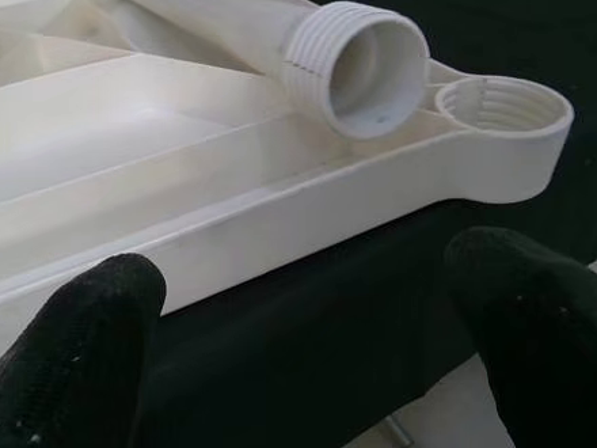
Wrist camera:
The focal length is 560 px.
Prompt: distance from camera to point (72, 288)? (Unit: centimetres) Round it. Digits only.
Response: 8

Prompt: Looking at this photo, what's the depth of point (106, 277)? (Unit: centimetres) Round it. Digits only.
Response: 8

Prompt: I'd like the distance from the camera to point (136, 337). (Unit: centimetres) Round it. Digits only.
Response: 8

Prompt: Can you tell how far point (19, 243) is from the camera? (Unit: centimetres) Round it. Digits only.
Response: 18

Prompt: Would point (284, 342) be more than 30 centimeters from the camera in this shot?
Response: No.

